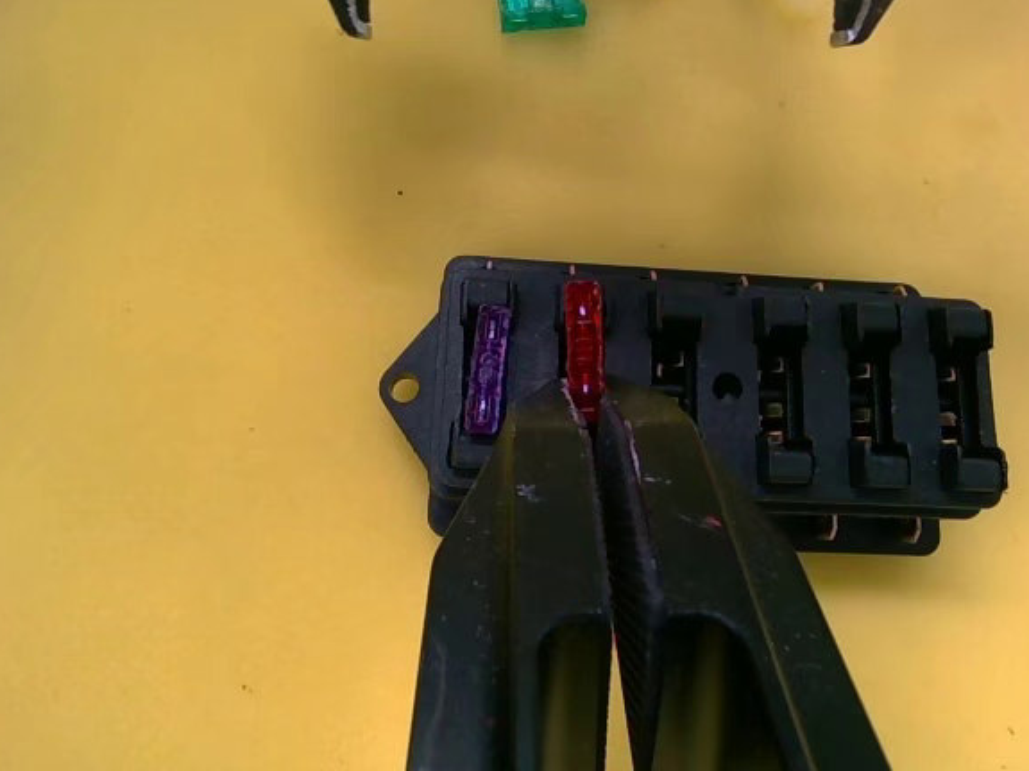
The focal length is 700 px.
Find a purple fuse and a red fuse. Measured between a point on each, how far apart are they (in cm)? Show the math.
Purple fuse: at (487, 369), depth ≈ 10.6 cm
Red fuse: at (584, 338), depth ≈ 10.4 cm
Difference across the image ≈ 1.5 cm
Depth difference = 10.6 - 10.4 = 0.2 cm
Total distance = √(difference across the image² + depth difference²) = √(1.5² + 0.2²) = 1.5 cm
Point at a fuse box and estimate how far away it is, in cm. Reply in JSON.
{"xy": [716, 406], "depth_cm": 10.9}
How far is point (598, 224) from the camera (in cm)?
13.6
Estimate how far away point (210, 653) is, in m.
0.114
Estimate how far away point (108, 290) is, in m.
0.127
